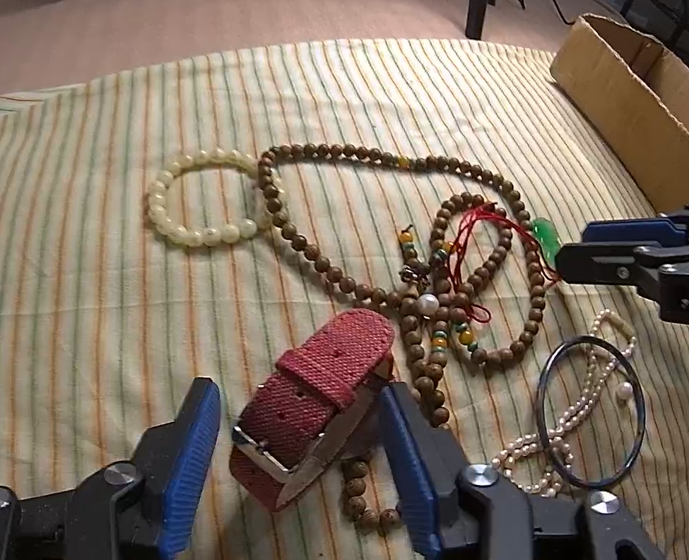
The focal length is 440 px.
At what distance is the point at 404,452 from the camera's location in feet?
0.29

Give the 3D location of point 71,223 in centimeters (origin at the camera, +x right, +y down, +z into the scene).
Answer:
(-11.8, -2.5, 16.2)

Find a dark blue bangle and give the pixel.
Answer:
(590, 411)

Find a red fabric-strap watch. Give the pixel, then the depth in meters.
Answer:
(309, 400), 0.098 meters

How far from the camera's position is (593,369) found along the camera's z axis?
175 mm

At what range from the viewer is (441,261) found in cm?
18.2

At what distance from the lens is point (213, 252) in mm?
170

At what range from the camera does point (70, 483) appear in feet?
0.38

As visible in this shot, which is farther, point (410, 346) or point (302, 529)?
point (410, 346)

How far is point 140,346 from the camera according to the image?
0.14m

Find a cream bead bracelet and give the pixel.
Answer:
(198, 203)

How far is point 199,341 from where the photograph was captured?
151mm

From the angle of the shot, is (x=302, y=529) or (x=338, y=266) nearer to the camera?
(x=302, y=529)

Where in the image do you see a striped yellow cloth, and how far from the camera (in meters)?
(10, 295), 0.140 meters

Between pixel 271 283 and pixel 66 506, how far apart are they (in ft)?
0.39

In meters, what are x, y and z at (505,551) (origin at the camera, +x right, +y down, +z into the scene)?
(0.027, 0.043, 0.057)

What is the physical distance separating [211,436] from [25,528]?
0.170ft

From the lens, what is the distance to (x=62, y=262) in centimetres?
15.3

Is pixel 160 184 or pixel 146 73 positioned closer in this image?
pixel 160 184

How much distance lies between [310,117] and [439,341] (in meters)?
0.14

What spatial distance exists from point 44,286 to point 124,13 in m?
0.25
